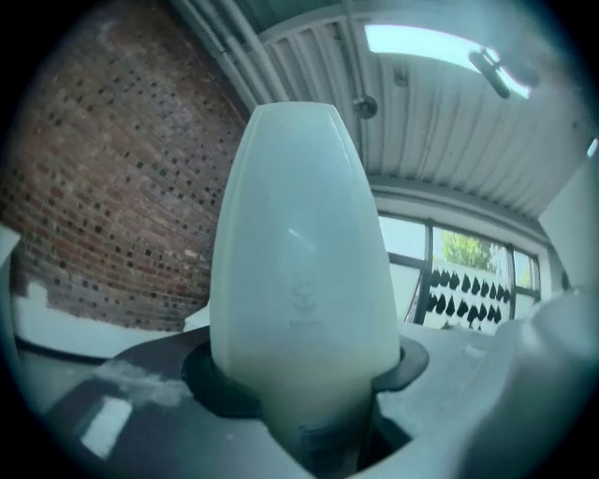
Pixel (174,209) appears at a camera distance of 78.8 centimetres.
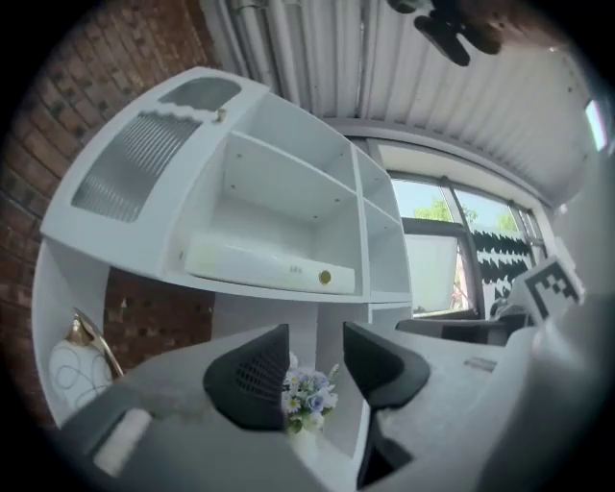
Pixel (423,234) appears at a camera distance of 107.7 centimetres.
